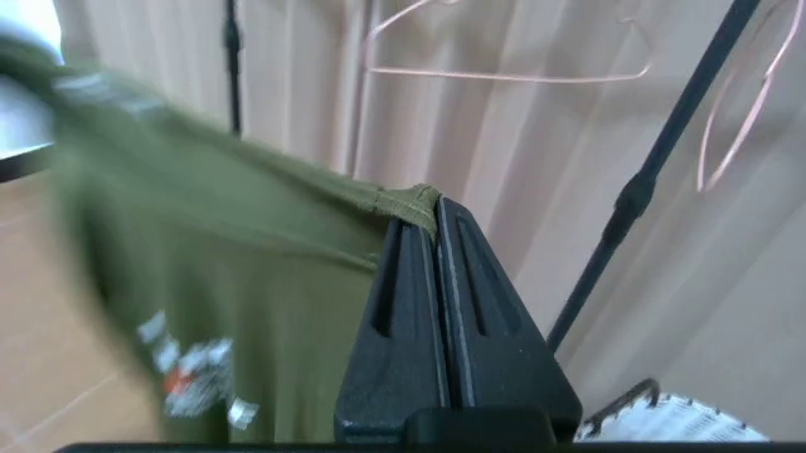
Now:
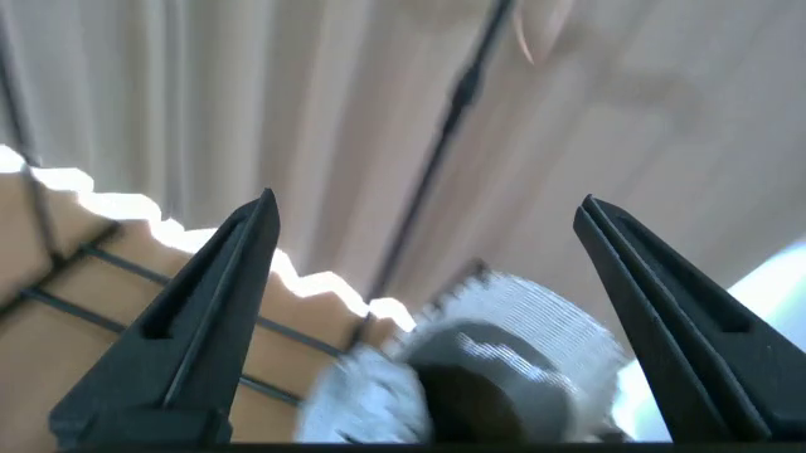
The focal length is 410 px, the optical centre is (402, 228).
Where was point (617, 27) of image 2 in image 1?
out of view
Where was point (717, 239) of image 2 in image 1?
out of view
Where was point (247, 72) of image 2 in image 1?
[411, 170]
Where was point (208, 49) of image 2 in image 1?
[381, 153]
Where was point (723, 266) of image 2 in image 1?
out of view
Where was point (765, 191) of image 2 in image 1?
out of view
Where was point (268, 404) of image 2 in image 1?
out of view
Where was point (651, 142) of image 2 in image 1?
out of view
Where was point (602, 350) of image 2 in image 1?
out of view
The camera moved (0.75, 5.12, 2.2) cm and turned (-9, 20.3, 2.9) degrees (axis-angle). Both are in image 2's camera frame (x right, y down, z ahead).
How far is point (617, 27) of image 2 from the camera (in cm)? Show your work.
In image 1: out of view, so can't triangulate
Depth by eye ≈ 69.4 cm
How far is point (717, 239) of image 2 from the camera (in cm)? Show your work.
In image 1: out of view, so can't triangulate
Depth by eye ≈ 89.9 cm
